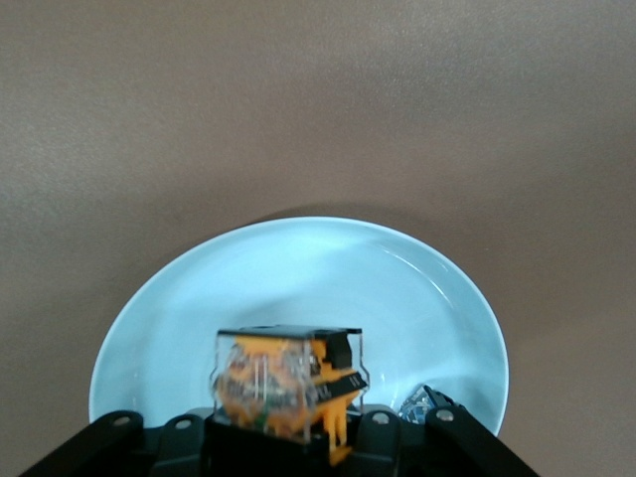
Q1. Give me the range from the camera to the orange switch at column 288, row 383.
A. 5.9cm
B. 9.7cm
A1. B

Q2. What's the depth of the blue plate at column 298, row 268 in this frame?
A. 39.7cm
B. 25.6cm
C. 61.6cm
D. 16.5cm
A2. D

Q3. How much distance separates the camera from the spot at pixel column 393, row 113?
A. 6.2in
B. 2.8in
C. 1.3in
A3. A

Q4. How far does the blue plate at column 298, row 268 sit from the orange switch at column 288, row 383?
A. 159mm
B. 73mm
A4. B

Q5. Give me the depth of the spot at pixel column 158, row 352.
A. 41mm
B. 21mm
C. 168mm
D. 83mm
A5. C

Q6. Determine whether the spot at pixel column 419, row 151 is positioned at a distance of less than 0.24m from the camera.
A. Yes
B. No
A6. A

